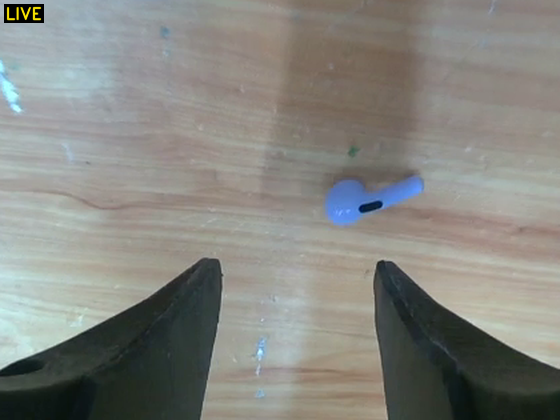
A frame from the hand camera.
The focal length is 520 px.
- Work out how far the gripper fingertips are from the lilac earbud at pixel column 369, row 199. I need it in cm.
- 4.0 cm.
